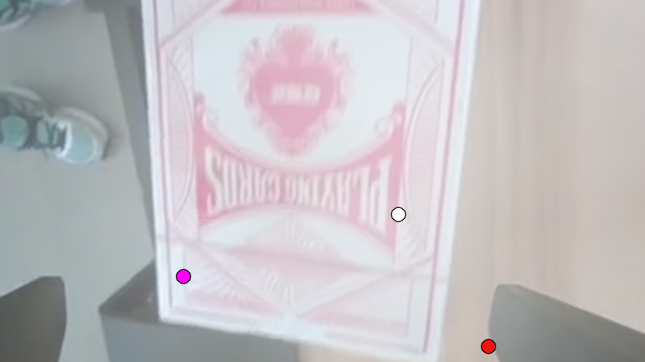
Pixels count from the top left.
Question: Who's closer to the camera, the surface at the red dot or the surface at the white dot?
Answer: the surface at the white dot

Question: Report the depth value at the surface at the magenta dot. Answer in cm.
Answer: 13.5 centimeters

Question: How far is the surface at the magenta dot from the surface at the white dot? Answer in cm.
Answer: 5.3 centimeters

